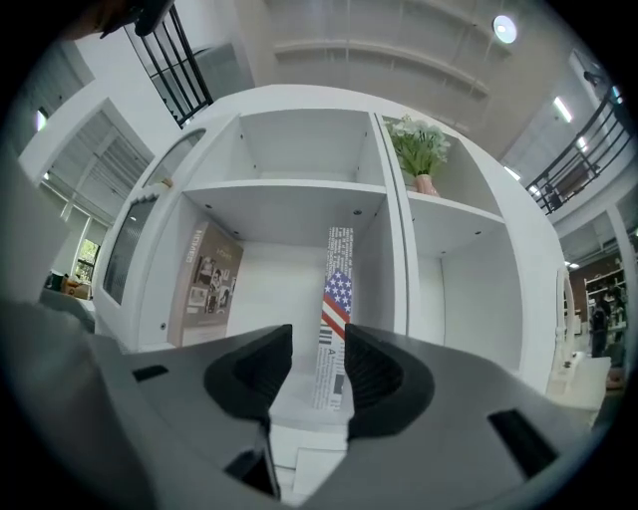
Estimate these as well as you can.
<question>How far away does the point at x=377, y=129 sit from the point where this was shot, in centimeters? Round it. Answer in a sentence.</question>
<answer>The distance between the lens and the point at x=377, y=129 is 27 cm.</answer>
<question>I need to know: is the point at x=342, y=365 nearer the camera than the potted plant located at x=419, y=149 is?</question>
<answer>Yes.</answer>
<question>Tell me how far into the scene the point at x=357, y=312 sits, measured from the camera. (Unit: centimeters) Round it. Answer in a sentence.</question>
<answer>The depth of the point at x=357, y=312 is 31 cm.</answer>
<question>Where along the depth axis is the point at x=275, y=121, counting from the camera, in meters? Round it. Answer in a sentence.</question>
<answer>In camera coordinates, the point at x=275, y=121 has a depth of 0.36 m.</answer>
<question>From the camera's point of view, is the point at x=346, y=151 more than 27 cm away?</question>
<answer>Yes.</answer>
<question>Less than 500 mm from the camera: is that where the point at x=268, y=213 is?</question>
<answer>Yes.</answer>
